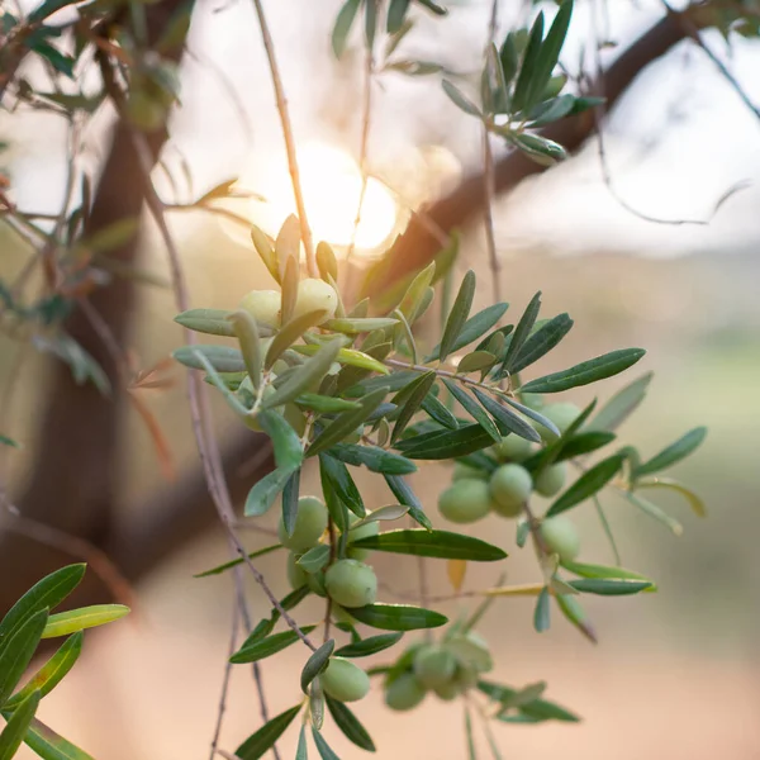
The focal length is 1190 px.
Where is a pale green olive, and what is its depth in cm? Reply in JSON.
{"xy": [465, 500], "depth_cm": 46.6}
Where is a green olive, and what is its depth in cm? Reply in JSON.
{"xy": [511, 489], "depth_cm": 45.6}
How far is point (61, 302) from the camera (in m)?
0.639
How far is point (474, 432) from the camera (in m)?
0.374
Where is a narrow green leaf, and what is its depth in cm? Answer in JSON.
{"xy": [432, 545], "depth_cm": 39.9}
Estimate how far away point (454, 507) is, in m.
0.468
